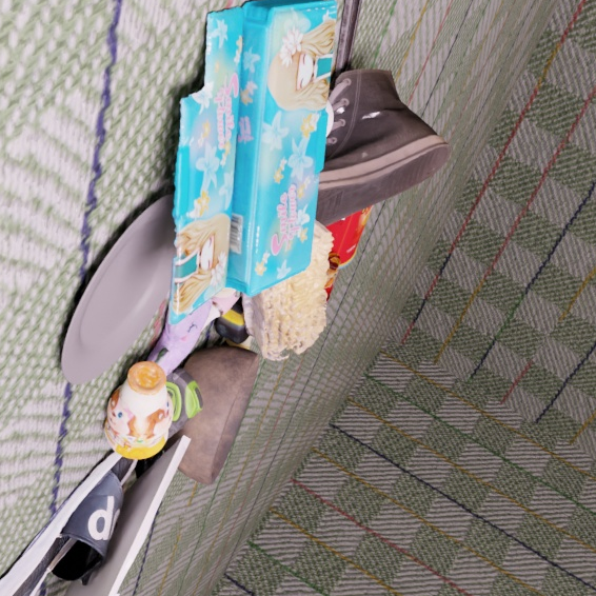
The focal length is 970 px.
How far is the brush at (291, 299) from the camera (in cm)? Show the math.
Edges: (333, 239), (247, 327)
Real size parallel to the image plane ≈ 12.8 cm
Size in pixels = √((333 - 247)² + (327 - 239)²) = 123 px
Distance = focal length × real size / size in pixels = 970 × 12.8 / 123 = 100.9 cm
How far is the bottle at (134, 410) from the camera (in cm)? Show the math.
Edges: (152, 361), (128, 459)
Real size parallel to the image plane ≈ 9.5 cm
Size in pixels = √((152 - 128)² + (459 - 361)²) = 101 px
Distance = focal length × real size / size in pixels = 970 × 9.5 / 101 = 91.2 cm
